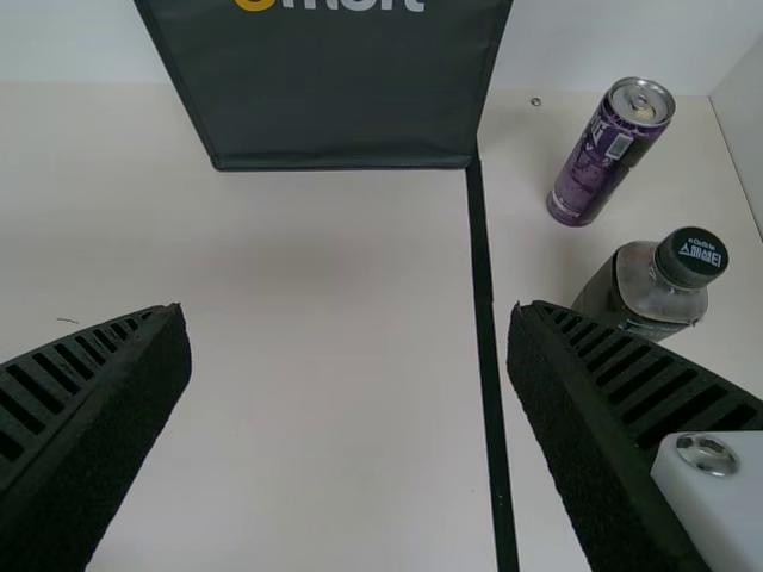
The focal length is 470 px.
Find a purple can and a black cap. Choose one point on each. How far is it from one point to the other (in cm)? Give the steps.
Purple can: pixel (634, 113), depth ≈ 38.0 cm
Black cap: pixel (693, 256), depth ≈ 30.7 cm
Difference in the image plane ≈ 12.2 cm
Depth difference = 38.0 - 30.7 = 7.3 cm
Total distance = √(difference in the image plane² + depth difference²) = √(12.2² + 7.3²) = 14.2 cm
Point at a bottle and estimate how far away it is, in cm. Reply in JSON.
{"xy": [647, 292], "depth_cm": 33.3}
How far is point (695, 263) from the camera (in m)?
0.305
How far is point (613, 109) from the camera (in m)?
0.382
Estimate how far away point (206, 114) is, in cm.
46.1
